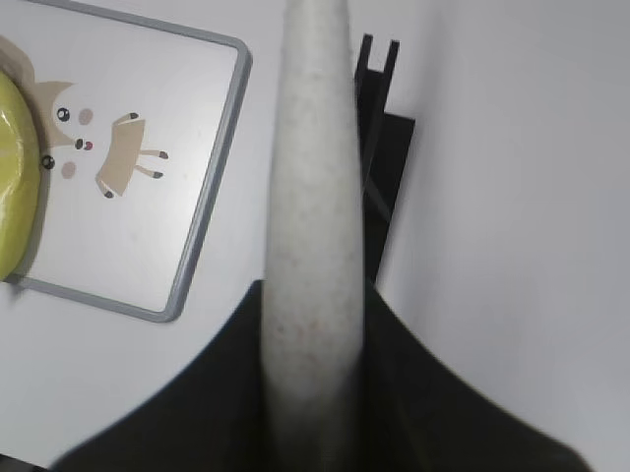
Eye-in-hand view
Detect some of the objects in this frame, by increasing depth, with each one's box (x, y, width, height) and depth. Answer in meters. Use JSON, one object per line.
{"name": "yellow bowl", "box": [0, 72, 40, 208], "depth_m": 0.338}
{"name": "black plastic stand", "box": [354, 35, 61, 246], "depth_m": 0.363}
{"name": "white cutting board", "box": [0, 0, 248, 321], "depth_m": 0.368}

